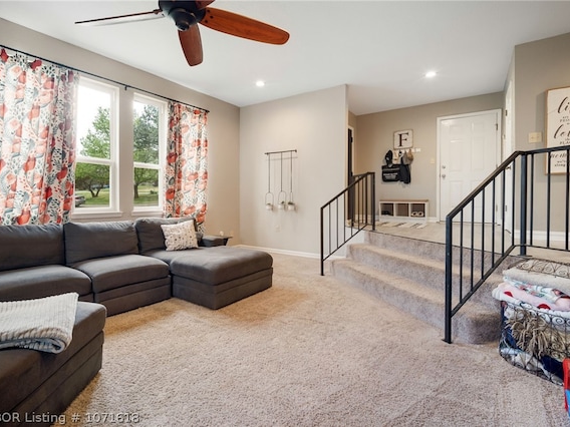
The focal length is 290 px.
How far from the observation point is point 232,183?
19.0 feet

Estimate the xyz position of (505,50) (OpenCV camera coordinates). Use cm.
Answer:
(274, -203, 367)

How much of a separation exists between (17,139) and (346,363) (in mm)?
3695

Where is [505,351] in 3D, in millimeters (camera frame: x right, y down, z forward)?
(1425, 894, 1904)

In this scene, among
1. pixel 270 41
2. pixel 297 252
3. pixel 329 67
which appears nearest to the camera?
pixel 270 41

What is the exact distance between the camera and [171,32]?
316 cm

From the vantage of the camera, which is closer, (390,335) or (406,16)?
(390,335)

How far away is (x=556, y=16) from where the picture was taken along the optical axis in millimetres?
2968

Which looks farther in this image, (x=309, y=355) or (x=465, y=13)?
(x=465, y=13)

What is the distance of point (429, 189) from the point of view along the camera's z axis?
19.7ft

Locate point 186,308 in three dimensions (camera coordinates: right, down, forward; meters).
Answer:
(-0.97, 0.93, 2.84)

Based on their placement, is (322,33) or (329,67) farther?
(329,67)

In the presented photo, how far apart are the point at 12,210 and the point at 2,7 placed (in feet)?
6.35

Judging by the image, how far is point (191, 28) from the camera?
207 centimetres

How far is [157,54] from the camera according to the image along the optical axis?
3.67m

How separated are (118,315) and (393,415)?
2.39 metres

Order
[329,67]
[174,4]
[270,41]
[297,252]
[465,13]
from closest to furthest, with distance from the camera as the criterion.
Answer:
[174,4] < [270,41] < [465,13] < [329,67] < [297,252]

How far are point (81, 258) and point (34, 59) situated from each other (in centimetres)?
216

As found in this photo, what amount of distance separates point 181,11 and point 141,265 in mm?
2206

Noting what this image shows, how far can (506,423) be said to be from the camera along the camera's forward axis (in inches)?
54.0

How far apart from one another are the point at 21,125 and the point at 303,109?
3835mm

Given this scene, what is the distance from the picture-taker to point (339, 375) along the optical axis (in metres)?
1.75

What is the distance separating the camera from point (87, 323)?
1577mm
